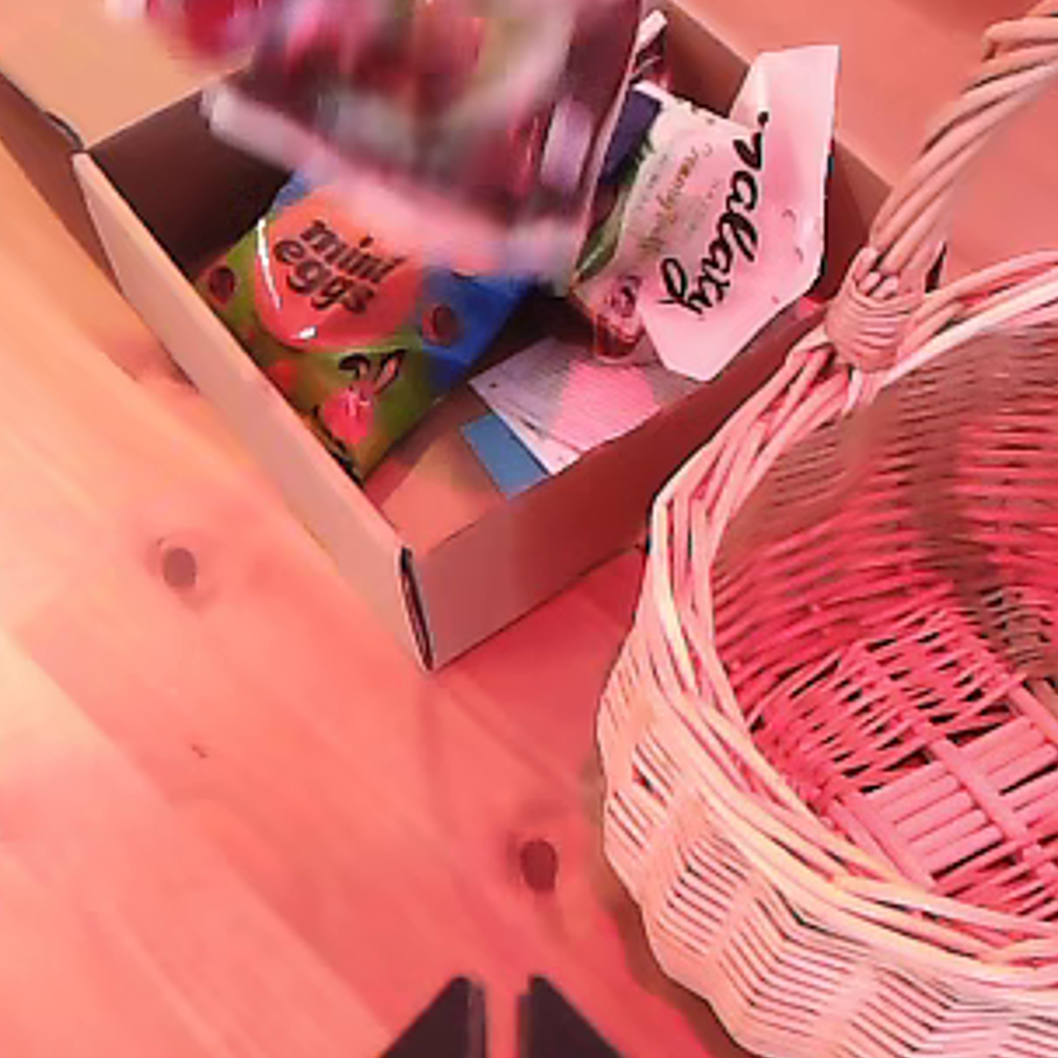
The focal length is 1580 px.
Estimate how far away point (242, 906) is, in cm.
45.6
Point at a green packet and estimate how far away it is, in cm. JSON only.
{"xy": [347, 284], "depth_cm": 51.5}
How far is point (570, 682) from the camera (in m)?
0.48
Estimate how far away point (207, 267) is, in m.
0.56
